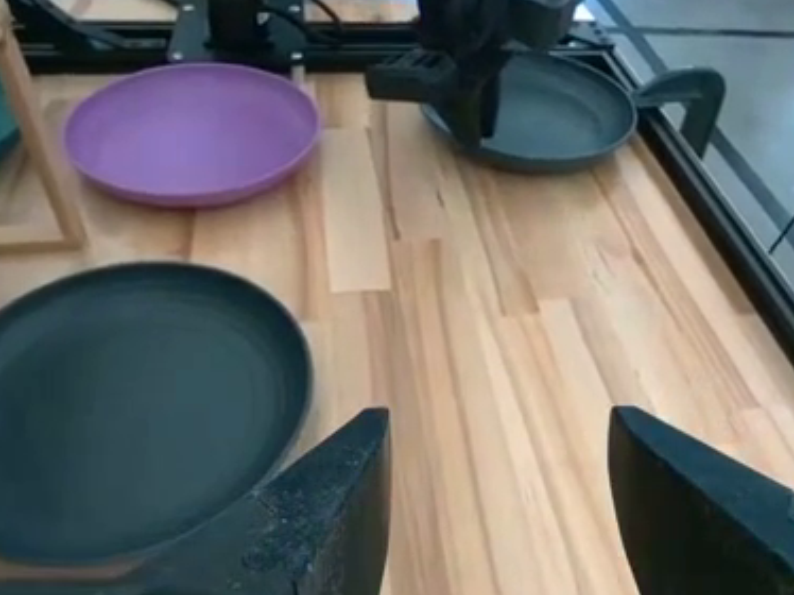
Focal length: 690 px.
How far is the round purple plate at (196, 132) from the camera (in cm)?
52.6
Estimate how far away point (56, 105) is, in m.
0.60
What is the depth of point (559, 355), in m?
0.44
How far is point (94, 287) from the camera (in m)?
0.42
